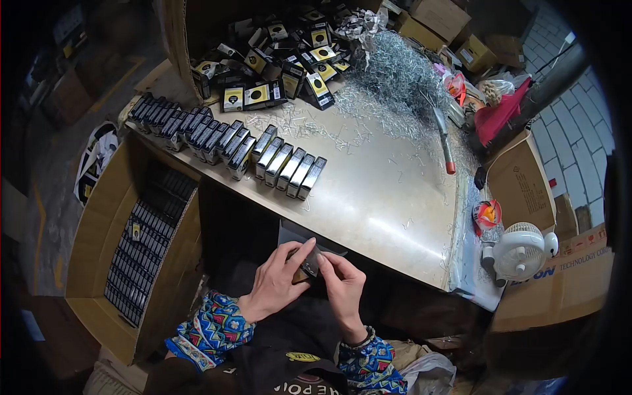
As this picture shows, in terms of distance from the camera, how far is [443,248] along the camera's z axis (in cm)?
44.0

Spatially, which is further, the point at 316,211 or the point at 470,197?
the point at 470,197

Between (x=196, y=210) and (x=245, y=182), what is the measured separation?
0.170m

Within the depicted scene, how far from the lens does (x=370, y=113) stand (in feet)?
1.694

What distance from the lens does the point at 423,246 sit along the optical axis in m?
0.425

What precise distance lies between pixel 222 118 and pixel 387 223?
1.469ft

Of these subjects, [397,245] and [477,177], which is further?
[477,177]

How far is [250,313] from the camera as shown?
11.22 inches

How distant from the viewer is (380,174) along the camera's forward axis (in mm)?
462

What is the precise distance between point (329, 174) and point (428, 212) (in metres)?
0.278

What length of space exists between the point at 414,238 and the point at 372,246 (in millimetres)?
118

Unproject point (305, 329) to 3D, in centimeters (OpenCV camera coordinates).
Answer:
(-2.1, 35.9, 48.0)

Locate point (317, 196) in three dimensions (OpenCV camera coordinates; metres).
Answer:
(0.009, -0.009, 0.405)

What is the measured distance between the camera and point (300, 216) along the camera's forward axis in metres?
0.386

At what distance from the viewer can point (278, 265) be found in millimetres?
311

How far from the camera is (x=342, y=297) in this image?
279 mm

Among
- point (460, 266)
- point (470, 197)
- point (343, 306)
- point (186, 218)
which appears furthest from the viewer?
point (470, 197)

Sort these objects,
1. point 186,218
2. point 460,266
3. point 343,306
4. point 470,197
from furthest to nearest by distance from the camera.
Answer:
1. point 470,197
2. point 460,266
3. point 186,218
4. point 343,306

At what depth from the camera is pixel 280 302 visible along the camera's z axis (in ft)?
0.982

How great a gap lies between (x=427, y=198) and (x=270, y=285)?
0.434m

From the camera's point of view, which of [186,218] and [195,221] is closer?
[186,218]

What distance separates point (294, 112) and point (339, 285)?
393 mm

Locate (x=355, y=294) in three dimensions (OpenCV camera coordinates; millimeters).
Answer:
(65, 145, 285)
